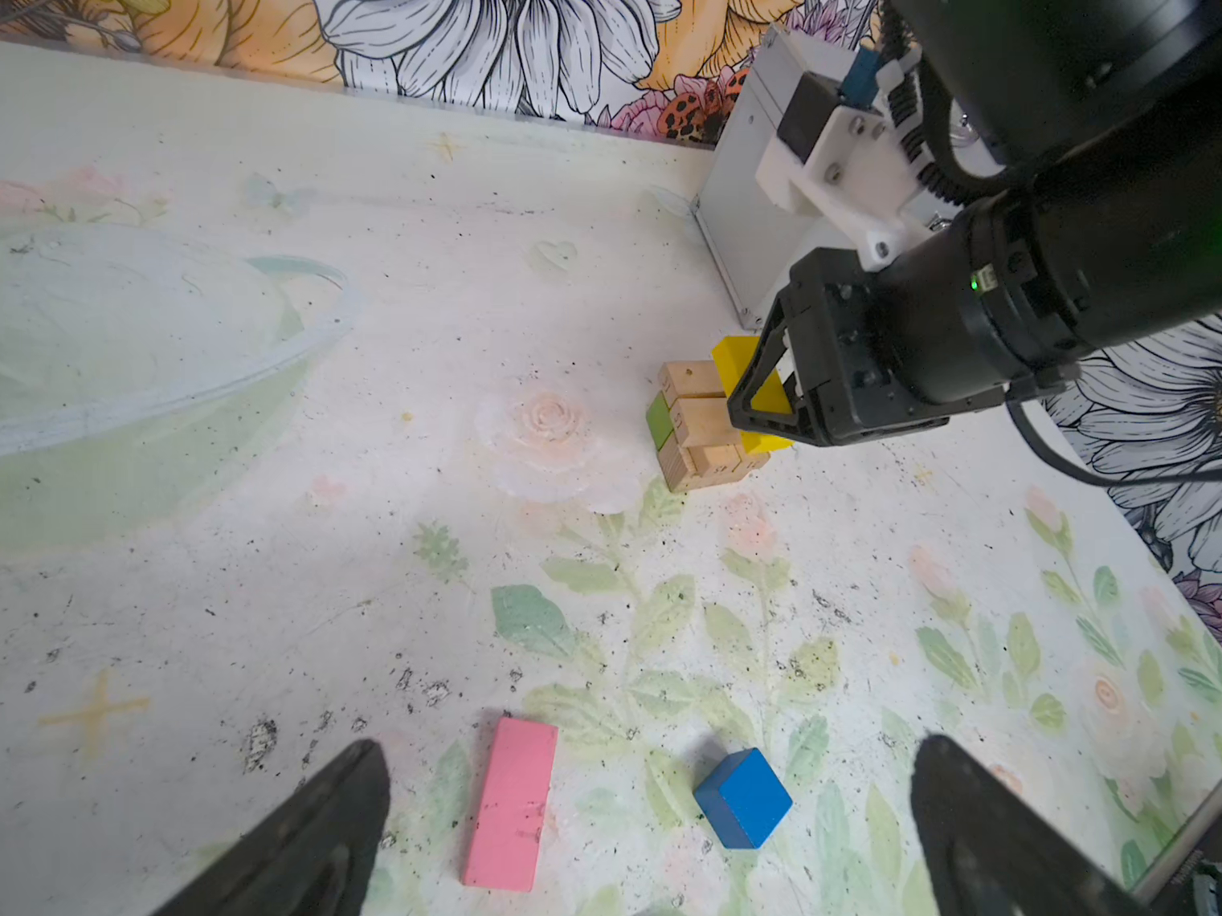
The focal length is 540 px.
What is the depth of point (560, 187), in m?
0.492
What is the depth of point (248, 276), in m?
0.335
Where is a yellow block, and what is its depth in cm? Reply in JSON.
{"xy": [772, 396], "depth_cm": 28.8}
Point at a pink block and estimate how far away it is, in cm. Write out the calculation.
Pixel: (509, 820)
Edge pixels: (480, 800), (543, 812)
Size in the image = sqrt((543 - 480)^2 + (812 - 800)^2) = 64 px
Physical size ≈ 2.8 cm
Depth = focal length * physical size / size in the image = 540 * 2.8 / 64 = 23.6 cm
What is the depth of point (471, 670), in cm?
27.1
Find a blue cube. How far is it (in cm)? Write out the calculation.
Pixel: (745, 800)
Edge pixels: (710, 822), (777, 778)
Size in the image = sqrt((777 - 710)^2 + (822 - 778)^2) = 80 px
Physical size ≈ 3.9 cm
Depth = focal length * physical size / size in the image = 540 * 3.9 / 80 = 26.3 cm
